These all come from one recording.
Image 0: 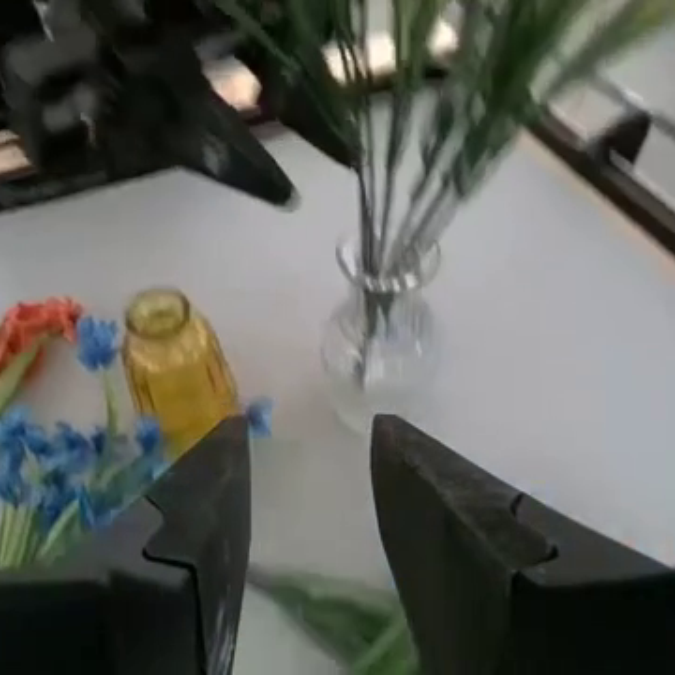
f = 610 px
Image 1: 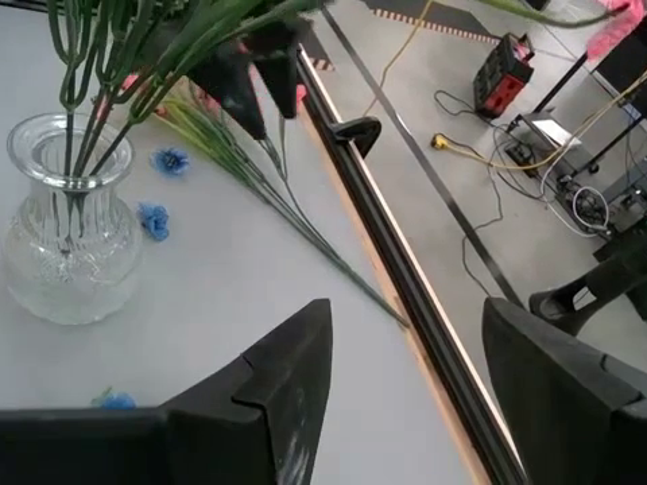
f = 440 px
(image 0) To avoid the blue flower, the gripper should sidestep right.
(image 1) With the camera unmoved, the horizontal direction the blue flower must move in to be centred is right.
